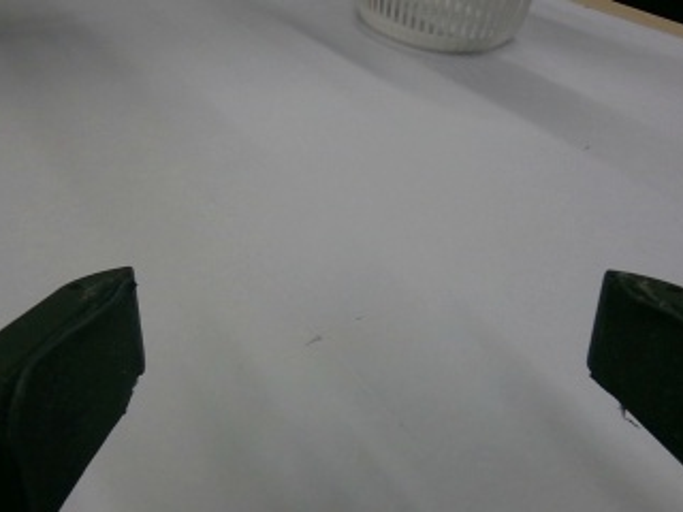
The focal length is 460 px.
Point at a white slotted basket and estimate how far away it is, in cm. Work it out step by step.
Position in the image: (445, 26)
Endpoints: (372, 25), (519, 25)
Size in pixels = 519 - 372 = 147 px
True size: about 10.3 cm
Depth = focal length * true size / size in pixels = 460 * 10.3 / 147 = 32.2 cm
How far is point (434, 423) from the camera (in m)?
0.148
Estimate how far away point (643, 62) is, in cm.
32.3
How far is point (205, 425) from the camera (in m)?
0.146
